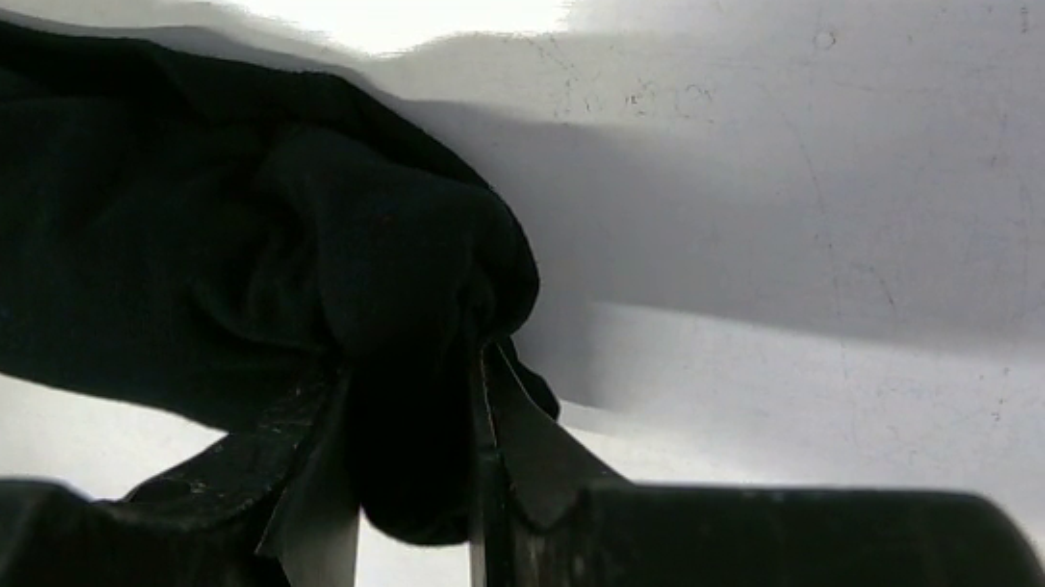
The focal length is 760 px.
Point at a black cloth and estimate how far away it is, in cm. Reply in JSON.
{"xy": [131, 220], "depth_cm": 13.5}
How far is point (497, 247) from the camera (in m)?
0.129
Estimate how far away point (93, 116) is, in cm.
14.2
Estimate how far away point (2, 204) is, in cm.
13.9
